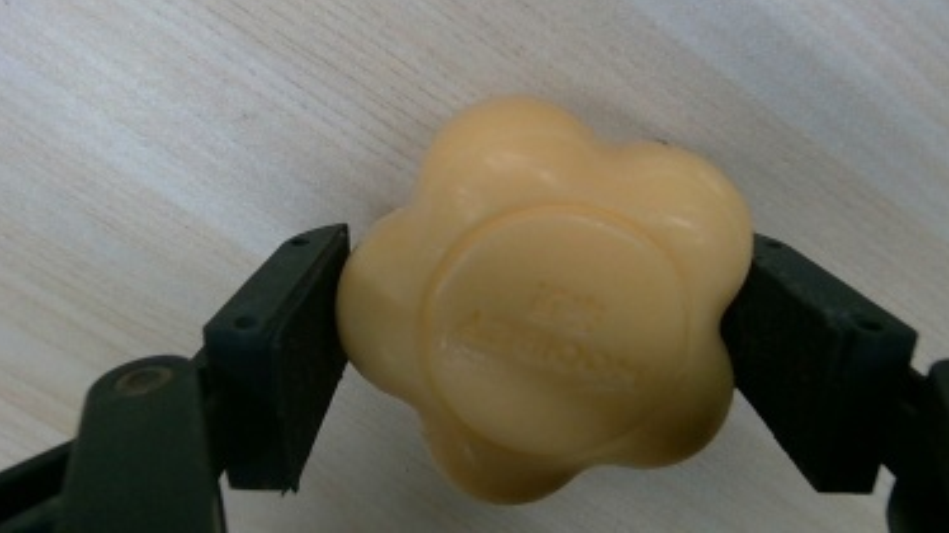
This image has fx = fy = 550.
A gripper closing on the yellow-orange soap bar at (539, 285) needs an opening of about 2.3 in.
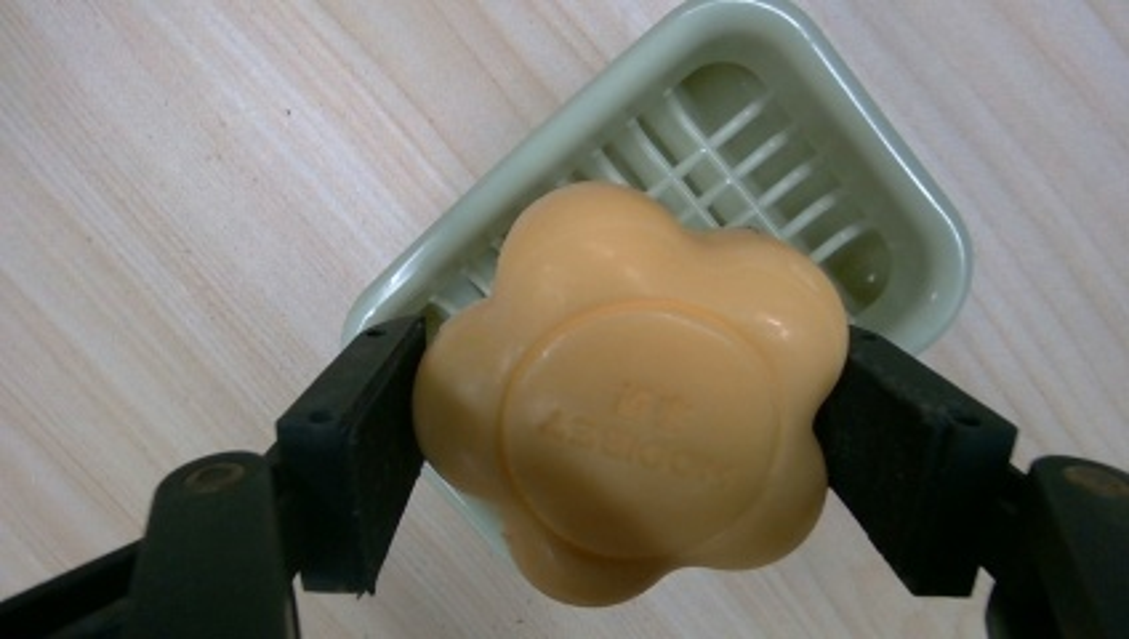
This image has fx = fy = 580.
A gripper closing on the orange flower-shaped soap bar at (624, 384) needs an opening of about 2.3 in.
